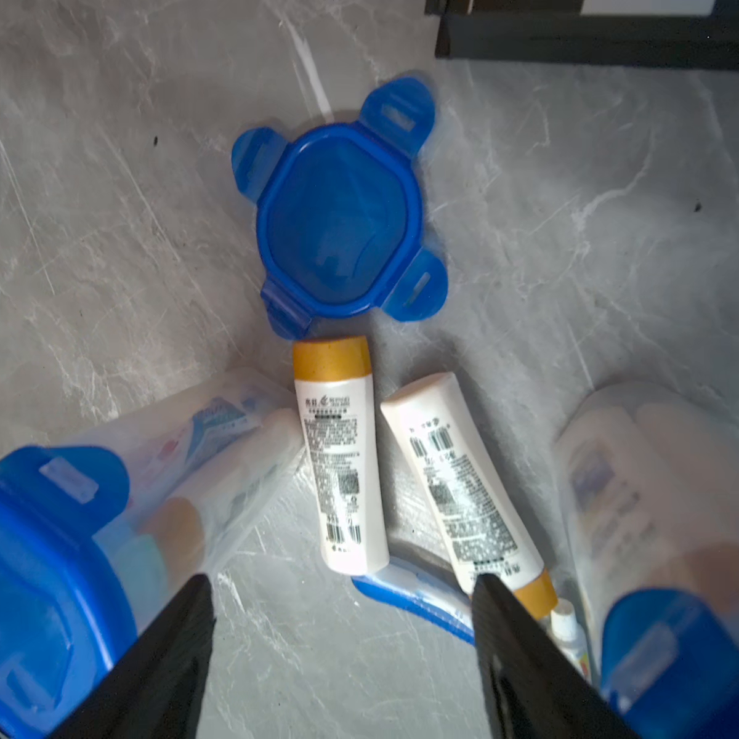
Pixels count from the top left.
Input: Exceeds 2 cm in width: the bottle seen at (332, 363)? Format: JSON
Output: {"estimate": true}
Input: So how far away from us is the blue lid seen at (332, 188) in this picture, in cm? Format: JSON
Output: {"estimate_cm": 20}
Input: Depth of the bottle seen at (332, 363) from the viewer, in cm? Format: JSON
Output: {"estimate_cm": 20}
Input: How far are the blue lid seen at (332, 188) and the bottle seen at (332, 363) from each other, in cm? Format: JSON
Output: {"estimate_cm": 8}
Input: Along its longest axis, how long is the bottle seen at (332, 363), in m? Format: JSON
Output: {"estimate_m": 0.12}
